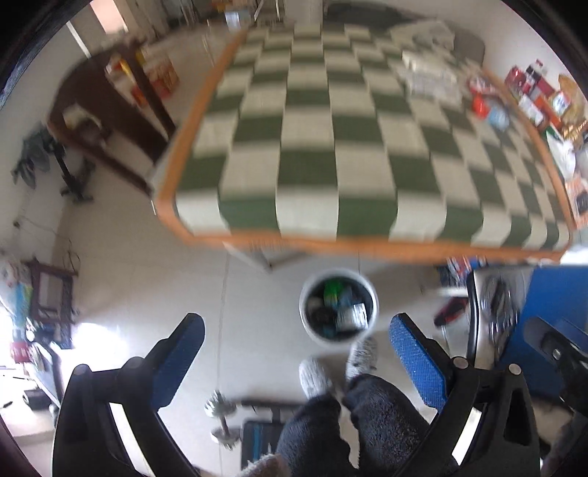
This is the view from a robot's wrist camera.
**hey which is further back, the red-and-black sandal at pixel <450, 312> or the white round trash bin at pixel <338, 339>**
red-and-black sandal

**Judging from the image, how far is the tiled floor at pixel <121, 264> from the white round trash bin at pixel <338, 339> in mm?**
1272

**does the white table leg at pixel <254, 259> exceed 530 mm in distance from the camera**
yes

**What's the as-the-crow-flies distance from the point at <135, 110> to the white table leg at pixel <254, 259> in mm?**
737

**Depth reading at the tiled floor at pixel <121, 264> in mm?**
1072

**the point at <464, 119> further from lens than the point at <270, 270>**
no

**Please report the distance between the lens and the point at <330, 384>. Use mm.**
797

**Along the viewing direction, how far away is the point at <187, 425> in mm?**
811

